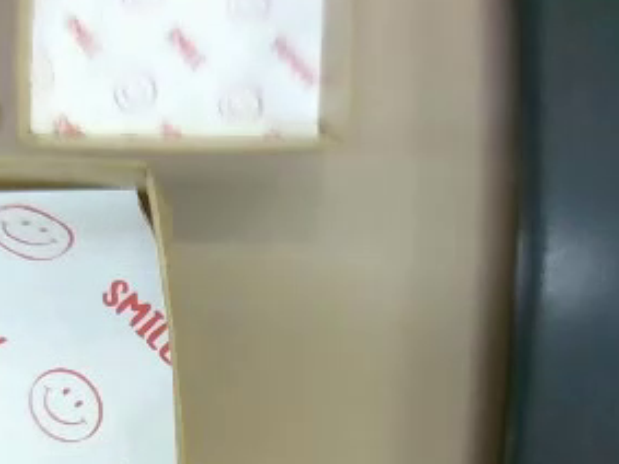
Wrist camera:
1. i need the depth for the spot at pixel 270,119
Around 32.6 cm.
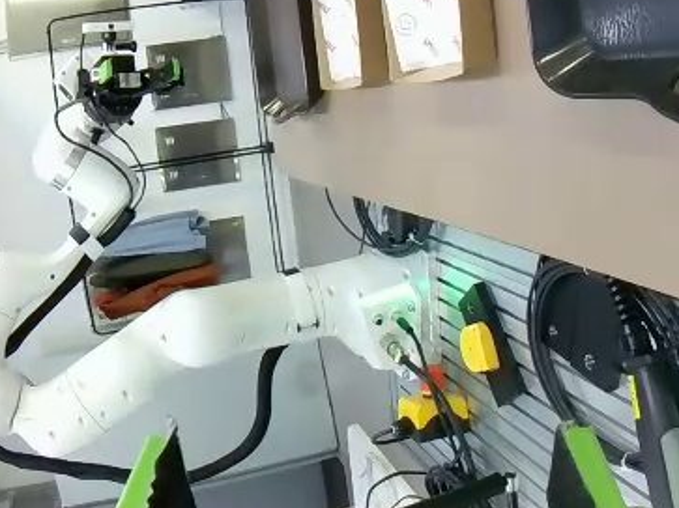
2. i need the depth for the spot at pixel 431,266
Around 95.8 cm.
